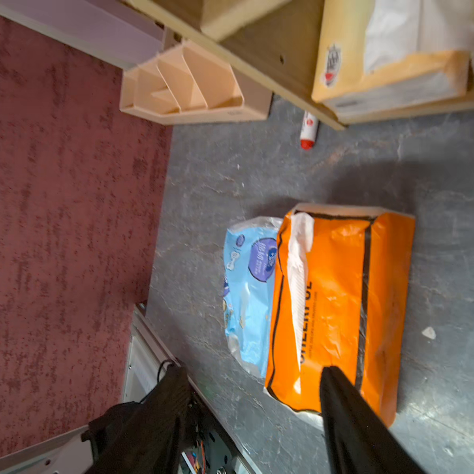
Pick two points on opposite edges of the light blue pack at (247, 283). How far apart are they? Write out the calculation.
Physical size: about 15.6 cm
Edges: (239, 362), (254, 218)
Apparent size = sqrt((254 - 239)^2 + (362 - 218)^2) = 145 px
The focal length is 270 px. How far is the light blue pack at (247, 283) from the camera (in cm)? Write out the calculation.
Distance = focal length * physical size / apparent size = 270 * 15.6 / 145 = 29.0 cm
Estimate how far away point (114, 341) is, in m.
0.647
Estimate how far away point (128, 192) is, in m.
0.589
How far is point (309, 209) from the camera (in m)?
0.217
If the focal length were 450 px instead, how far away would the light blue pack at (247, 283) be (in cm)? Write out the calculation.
Distance = focal length * physical size / apparent size = 450 * 15.6 / 145 = 48.4 cm
